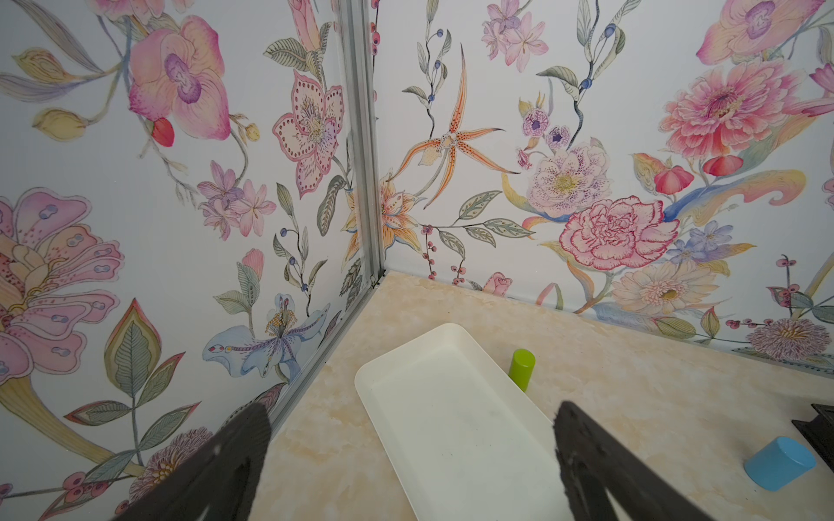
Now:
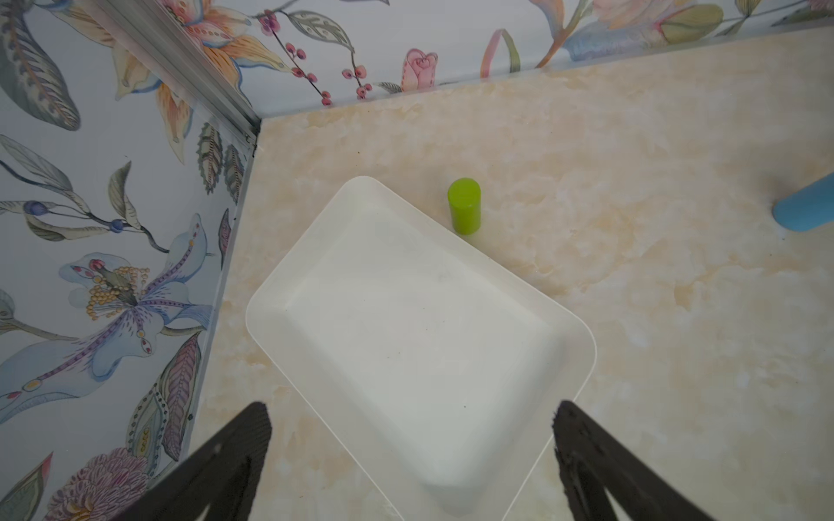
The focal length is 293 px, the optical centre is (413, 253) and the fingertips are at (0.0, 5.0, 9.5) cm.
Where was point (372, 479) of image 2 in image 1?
out of view
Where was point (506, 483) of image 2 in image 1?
out of view
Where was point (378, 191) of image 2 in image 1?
[463, 338]
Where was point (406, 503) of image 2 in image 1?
out of view
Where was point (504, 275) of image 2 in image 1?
[545, 429]
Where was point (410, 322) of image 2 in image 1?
[463, 436]
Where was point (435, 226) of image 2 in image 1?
[499, 373]
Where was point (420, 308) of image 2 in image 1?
[473, 429]
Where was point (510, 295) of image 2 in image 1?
[544, 447]
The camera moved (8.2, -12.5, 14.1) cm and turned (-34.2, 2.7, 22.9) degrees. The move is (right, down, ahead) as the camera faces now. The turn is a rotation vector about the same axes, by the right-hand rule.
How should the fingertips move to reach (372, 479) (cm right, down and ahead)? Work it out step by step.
Same point in image 1: out of view, so can't triangulate
Depth ≈ 23.4 cm
Right of the camera ≈ -3.3 cm
Down from the camera ≈ 16.9 cm
From the fingertips = (right, down, depth) − fingertips = (-3.3, 16.9, 23.4) − (0.0, 5.0, 9.5) = (-3.3, 11.9, 13.9) cm
Between the fingers? no
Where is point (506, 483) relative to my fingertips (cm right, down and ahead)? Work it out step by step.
Same point in image 1: out of view, so can't triangulate
Depth ≈ 22.0 cm
Right of the camera ≈ 7.1 cm
Down from the camera ≈ 16.2 cm
From the fingertips = (right, down, depth) − fingertips = (7.1, 16.2, 22.0) − (0.0, 5.0, 9.5) = (7.1, 11.2, 12.5) cm
Between the fingers? no
